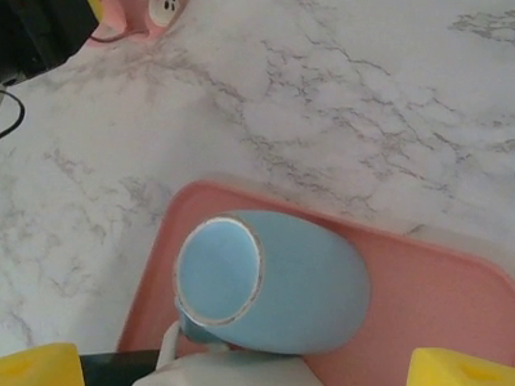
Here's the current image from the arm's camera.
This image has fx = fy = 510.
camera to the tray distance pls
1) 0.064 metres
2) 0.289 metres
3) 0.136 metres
2) 0.289 metres
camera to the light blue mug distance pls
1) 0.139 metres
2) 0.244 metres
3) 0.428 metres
2) 0.244 metres
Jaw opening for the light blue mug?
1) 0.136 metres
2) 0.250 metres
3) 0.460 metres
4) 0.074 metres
4) 0.074 metres
